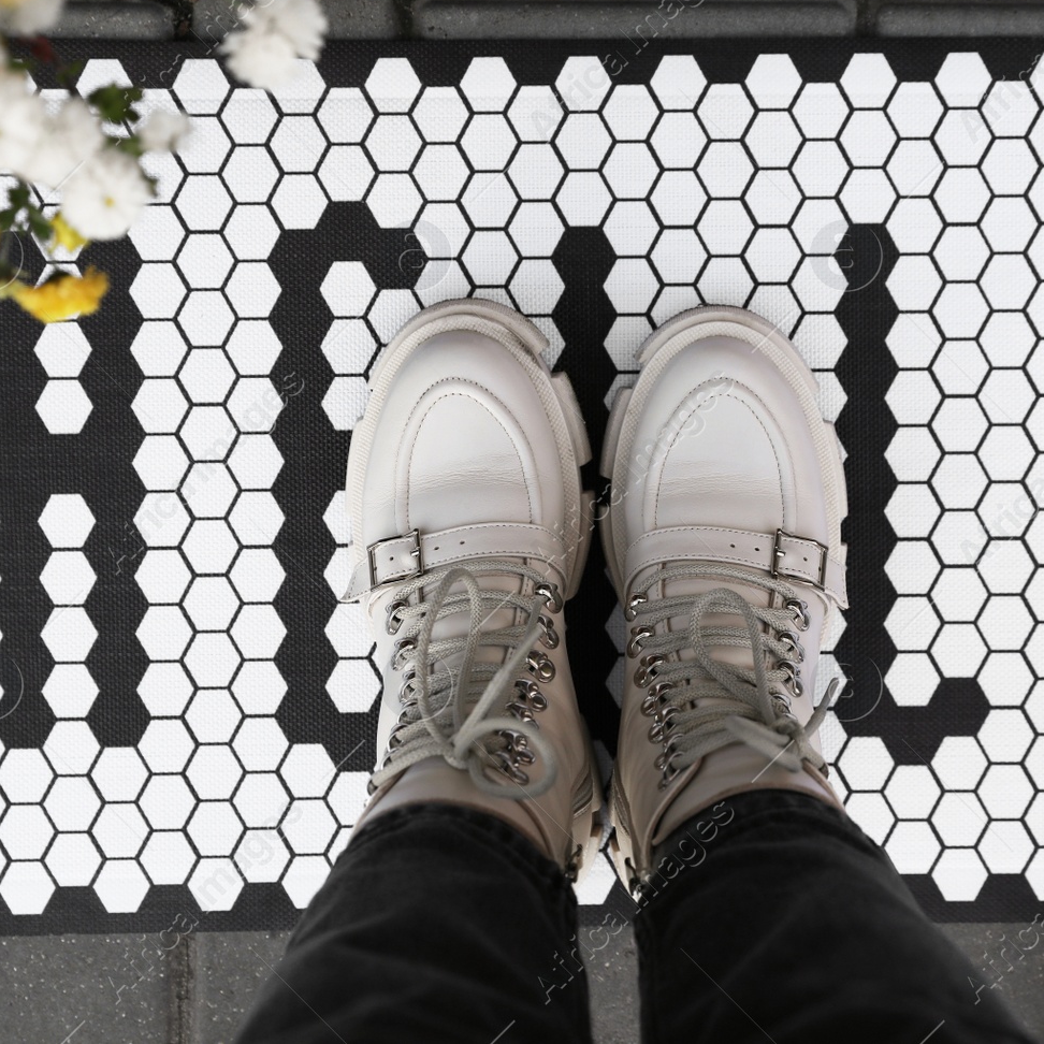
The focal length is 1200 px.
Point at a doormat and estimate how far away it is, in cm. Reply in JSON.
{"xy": [955, 336], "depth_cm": 55.9}
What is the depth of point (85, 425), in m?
0.559
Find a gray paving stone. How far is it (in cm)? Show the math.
Pixel: (636, 17)
Edges: (412, 17), (855, 17)
Size in the image = 855 - 412 = 443 px
Actual size ≈ 20.3 cm
Distance from the camera = focal length · actual size / size in the image = 1200 · 20.3 / 443 = 55.0 cm
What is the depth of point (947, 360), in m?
0.559
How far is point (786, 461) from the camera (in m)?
0.543
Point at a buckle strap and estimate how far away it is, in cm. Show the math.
Pixel: (450, 551)
Edges: (352, 567), (556, 536)
Size in the image = √((556 - 352)² + (567 - 536)²) = 206 px
Actual size ≈ 9.2 cm
Distance from the camera = focal length · actual size / size in the image = 1200 · 9.2 / 206 = 53.6 cm
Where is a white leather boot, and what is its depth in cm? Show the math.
Pixel: (722, 576)
Edges: (634, 889), (737, 313)
Size in the image = √((737 - 634)² + (889 - 313)²) = 585 px
Actual size ≈ 26.3 cm
Distance from the camera = focal length · actual size / size in the image = 1200 · 26.3 / 585 = 53.9 cm
